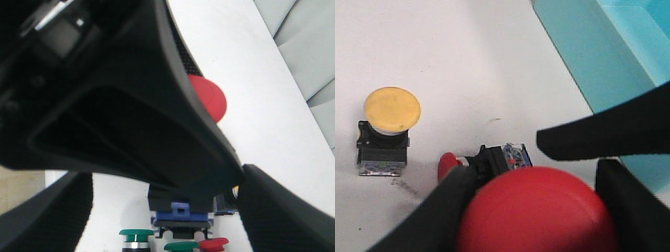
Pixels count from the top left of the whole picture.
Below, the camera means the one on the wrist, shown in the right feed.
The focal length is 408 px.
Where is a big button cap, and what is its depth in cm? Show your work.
Location: (536, 244)
Endpoints: (457, 240), (615, 240)
Span in the image = 615 - 457 = 158 px
True span ≈ 3.7 cm
Depth = focal length × true span / span in the image = 408 × 3.7 / 158 = 9.6 cm
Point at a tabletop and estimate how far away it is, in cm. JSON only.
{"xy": [378, 22], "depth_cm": 41.9}
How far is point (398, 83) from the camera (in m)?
0.39
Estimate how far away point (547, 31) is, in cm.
51.4
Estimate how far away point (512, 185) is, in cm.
10.0
